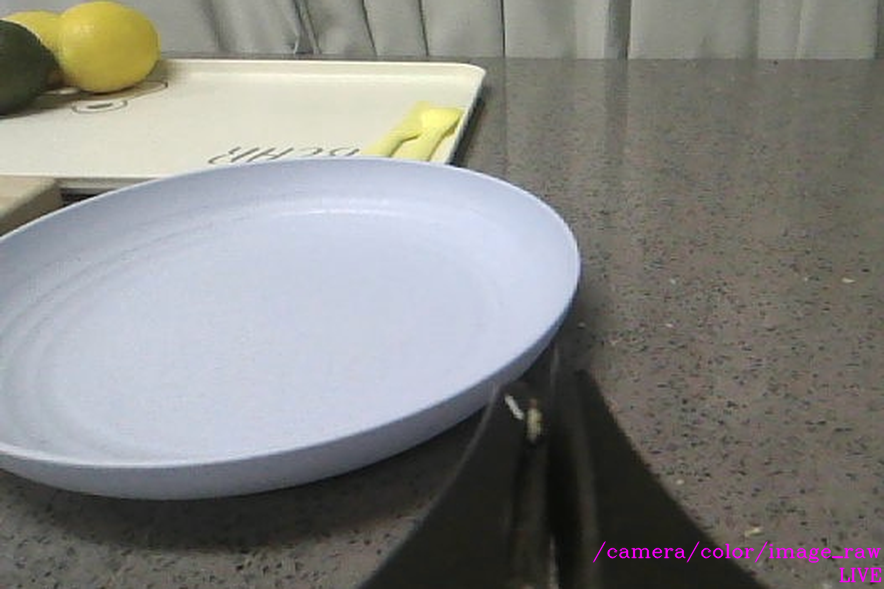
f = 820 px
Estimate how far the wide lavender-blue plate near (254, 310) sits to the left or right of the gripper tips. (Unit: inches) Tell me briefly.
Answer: Should be 4.5 in left.
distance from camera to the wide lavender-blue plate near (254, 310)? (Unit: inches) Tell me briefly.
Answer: Depth: 13.0 in.
